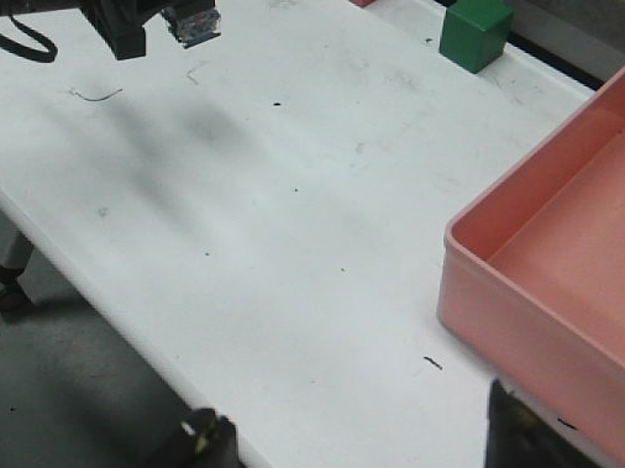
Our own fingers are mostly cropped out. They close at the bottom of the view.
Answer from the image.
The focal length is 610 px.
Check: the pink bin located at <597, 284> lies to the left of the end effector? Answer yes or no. no
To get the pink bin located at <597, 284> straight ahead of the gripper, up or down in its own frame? down
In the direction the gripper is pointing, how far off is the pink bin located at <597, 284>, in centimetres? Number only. 34.7
